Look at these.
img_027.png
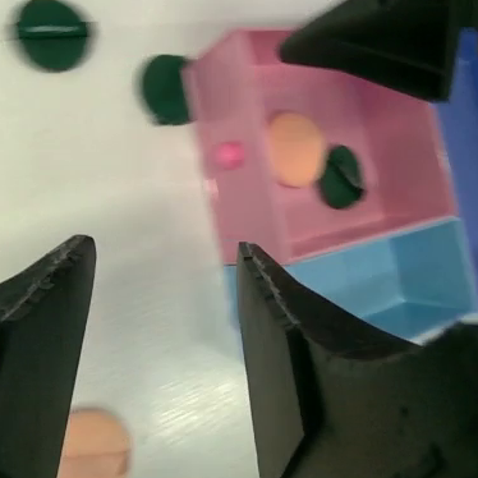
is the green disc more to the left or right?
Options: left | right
left
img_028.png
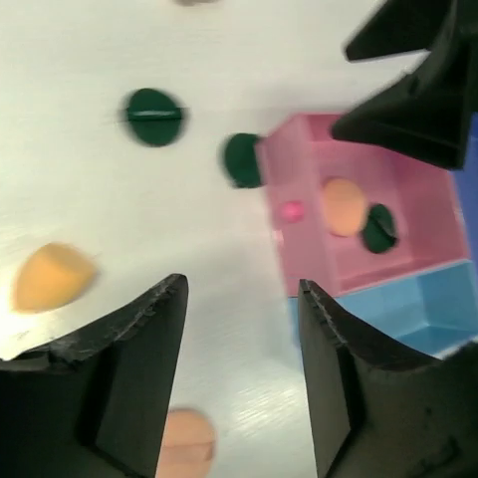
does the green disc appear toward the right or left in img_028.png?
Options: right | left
left
